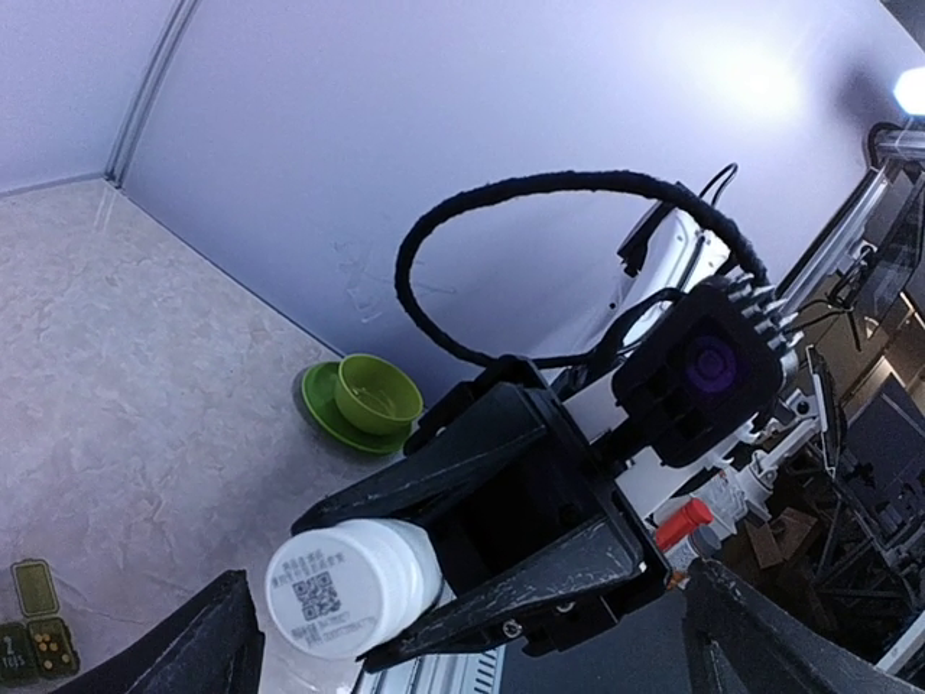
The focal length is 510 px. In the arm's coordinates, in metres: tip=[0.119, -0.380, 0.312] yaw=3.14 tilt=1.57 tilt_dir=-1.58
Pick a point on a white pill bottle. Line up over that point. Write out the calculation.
White pill bottle: pixel (363, 580)
Spot straight below the gripper: (437, 628)
Error right in the picture ≈ -0.023 m
Error up in the picture ≈ -0.006 m, after correcting for the viewing angle (in raw pixels, the point is above the landing spot)
Picture right, in the arm's axes = (cos(yaw), sin(yaw)) = (cos(3.14), sin(3.14)) = (-1.000, 0.002)
Picture up, in the arm's axes = (-sin(yaw), cos(yaw)) = (-0.002, -1.000)
Move = error right * picture right + error up * picture up = -0.023 * (-1.000, 0.002) + (-0.006) * (-0.002, -1.000) = (0.023, 0.006) m
Target = tip + move = (0.119, -0.380) + (0.023, 0.006) = (0.142, -0.374) m
Distance to move = sqrt(0.023^2 + 0.006^2) = 0.024 m
Already lined up (within 0.02 m)? 0.024 >= 0.02, so no
